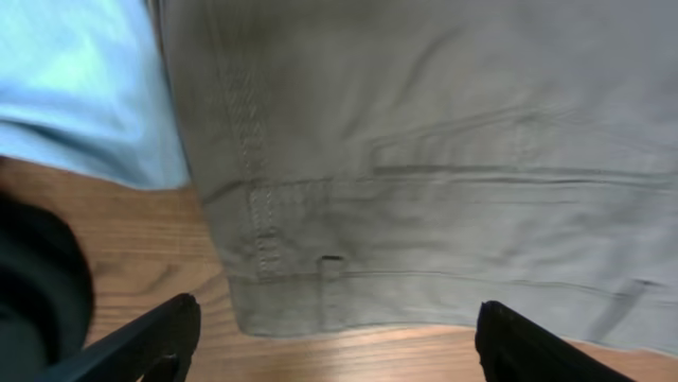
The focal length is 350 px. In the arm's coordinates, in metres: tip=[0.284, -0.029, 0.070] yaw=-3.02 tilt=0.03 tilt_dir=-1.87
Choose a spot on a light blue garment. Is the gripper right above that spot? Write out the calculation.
Light blue garment: pixel (88, 117)
Spot straight below the gripper: (337, 193)
Error right in the image ≈ -0.104 m
Error up in the image ≈ 0.038 m
Image right, in the arm's axes = (cos(yaw), sin(yaw)) = (cos(-3.02), sin(-3.02)) = (-0.993, -0.121)
Image up, in the arm's axes = (-sin(yaw), cos(yaw)) = (0.121, -0.993)
Move = error right × image right + error up × image up = -0.104 × (-0.993, -0.121) + 0.038 × (0.121, -0.993) = (0.108, -0.025) m
Target = tip + move = (0.284, -0.029) + (0.108, -0.025) = (0.392, -0.054) m
Length of the move = √(0.108² + (-0.025)²) = 0.111 m
Lined up (within 0.02 m)? 0.111 ≥ 0.02, so no
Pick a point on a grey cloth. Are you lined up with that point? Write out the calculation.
Grey cloth: pixel (431, 138)
Spot straight below the gripper: (337, 193)
Error right in the image ≈ 0.042 m
Error up in the image ≈ 0.028 m
Image right, in the arm's axes = (cos(yaw), sin(yaw)) = (cos(-3.02), sin(-3.02)) = (-0.993, -0.121)
Image up, in the arm's axes = (-sin(yaw), cos(yaw)) = (0.121, -0.993)
Move = error right × image right + error up × image up = 0.042 × (-0.993, -0.121) + 0.028 × (0.121, -0.993) = (-0.038, -0.033) m
Target = tip + move = (0.284, -0.029) + (-0.038, -0.033) = (0.246, -0.062) m
Length of the move = √((-0.038)² + (-0.033)²) = 0.050 m
Lined up (within 0.02 m)? 0.050 ≥ 0.02, so no
